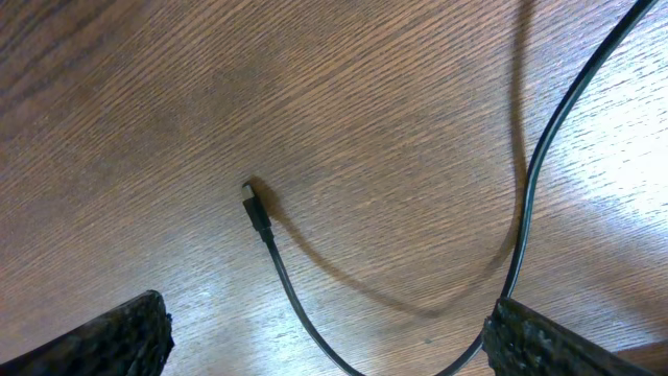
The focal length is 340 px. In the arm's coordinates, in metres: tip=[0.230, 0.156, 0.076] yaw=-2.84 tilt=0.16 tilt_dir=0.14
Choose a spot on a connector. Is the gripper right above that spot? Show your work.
Connector: at (254, 205)
Spot straight below the gripper: (358, 189)
Error right in the picture ≈ -0.055 m
Error up in the picture ≈ -0.010 m
Picture right, in the arm's axes = (cos(yaw), sin(yaw)) = (cos(-2.84), sin(-2.84)) = (-0.955, -0.297)
Picture up, in the arm's axes = (-sin(yaw), cos(yaw)) = (0.297, -0.955)
Move = error right * picture right + error up * picture up = -0.055 * (-0.955, -0.297) + (-0.010) * (0.297, -0.955) = (0.050, 0.026) m
Goal = tip + move = (0.230, 0.156) + (0.050, 0.026) = (0.280, 0.182) m
Length of the move = sqrt(0.050^2 + 0.026^2) = 0.056 m
Lined up (within 0.02 m)? 0.056 >= 0.02, so no
